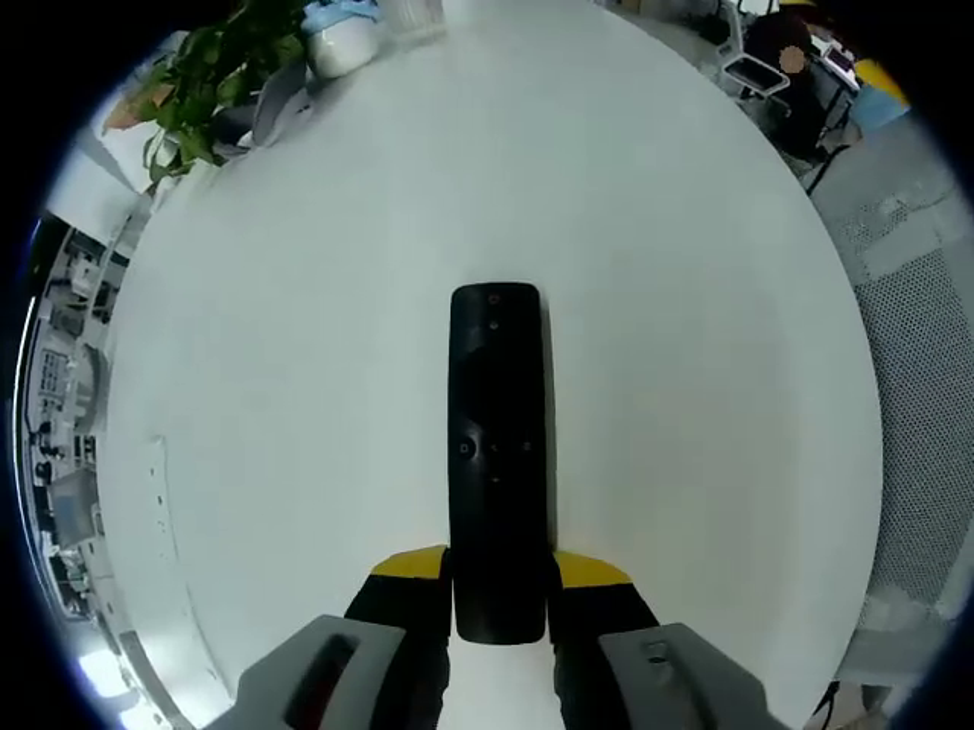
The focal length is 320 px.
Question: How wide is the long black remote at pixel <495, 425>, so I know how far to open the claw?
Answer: 0.034 meters.

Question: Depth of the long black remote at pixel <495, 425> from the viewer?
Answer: 0.113 meters.

